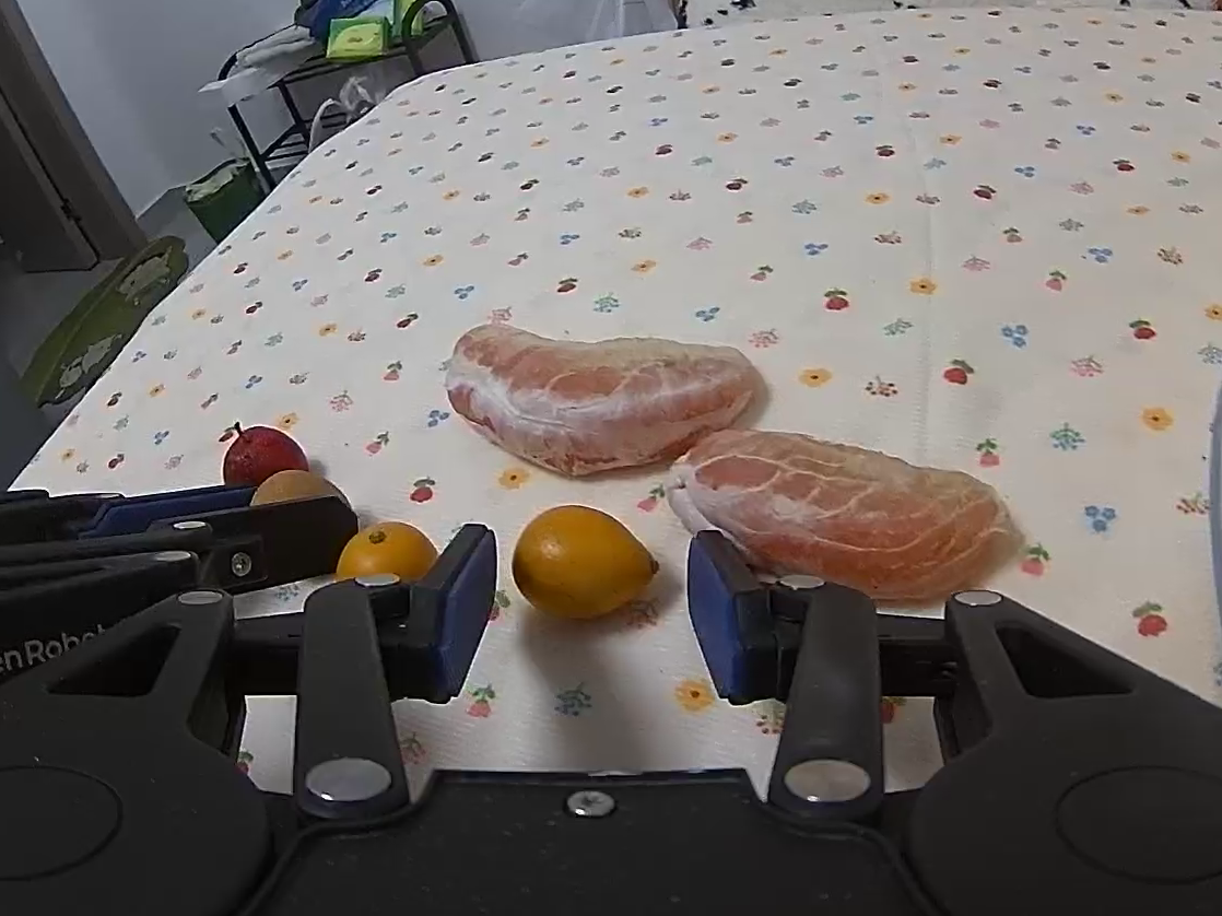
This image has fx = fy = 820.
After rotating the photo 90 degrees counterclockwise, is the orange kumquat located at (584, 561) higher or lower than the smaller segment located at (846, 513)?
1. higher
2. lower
2. lower
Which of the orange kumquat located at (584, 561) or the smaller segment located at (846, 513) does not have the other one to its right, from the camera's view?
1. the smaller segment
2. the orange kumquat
1. the smaller segment
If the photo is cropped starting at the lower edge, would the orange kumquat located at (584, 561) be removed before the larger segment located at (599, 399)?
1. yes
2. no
1. yes
